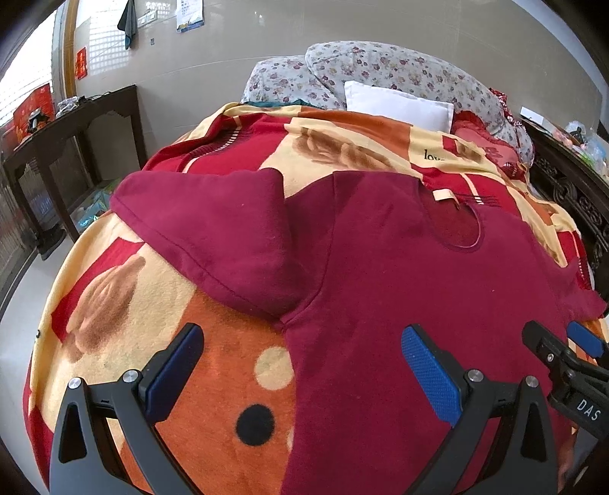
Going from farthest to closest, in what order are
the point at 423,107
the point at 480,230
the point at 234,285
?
the point at 423,107, the point at 480,230, the point at 234,285

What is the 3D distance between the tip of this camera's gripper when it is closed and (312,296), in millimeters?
59

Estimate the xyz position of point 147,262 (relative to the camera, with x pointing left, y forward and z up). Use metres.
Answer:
(0.156, 0.198, -0.006)

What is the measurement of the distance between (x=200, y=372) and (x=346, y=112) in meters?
0.521

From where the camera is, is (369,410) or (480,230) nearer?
(369,410)

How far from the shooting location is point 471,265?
0.695 ft

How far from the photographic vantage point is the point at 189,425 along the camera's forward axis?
12.4cm

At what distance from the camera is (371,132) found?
43.6 cm

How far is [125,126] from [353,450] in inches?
76.00

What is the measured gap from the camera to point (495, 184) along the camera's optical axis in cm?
35.4

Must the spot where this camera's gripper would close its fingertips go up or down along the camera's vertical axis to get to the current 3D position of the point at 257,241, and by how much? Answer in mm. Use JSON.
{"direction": "up", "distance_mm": 47}

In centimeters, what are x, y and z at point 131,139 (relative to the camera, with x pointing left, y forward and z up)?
(123.2, 118.9, 83.9)

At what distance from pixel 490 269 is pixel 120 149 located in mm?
2100

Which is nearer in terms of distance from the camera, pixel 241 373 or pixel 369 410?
pixel 369 410

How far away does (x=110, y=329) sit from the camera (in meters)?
0.150

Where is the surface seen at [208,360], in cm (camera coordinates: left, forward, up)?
(7.5, 16.1, -8.2)

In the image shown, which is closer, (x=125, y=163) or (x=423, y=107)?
(x=423, y=107)

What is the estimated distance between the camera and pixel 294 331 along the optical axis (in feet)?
0.573

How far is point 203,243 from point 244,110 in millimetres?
363

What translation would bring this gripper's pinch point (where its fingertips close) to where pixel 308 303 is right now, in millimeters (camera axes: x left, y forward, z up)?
(-5, 53, -3)

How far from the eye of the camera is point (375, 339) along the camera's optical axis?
17.4 centimetres

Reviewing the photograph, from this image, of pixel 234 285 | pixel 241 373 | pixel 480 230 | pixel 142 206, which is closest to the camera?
pixel 241 373

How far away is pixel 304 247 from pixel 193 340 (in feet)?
0.489

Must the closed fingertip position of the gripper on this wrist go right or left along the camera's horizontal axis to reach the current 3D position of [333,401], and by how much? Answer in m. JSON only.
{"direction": "right", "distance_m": 0.022}

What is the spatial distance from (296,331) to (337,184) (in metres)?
0.160

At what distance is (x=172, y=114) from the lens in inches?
43.52

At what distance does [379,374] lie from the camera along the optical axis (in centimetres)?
15.7
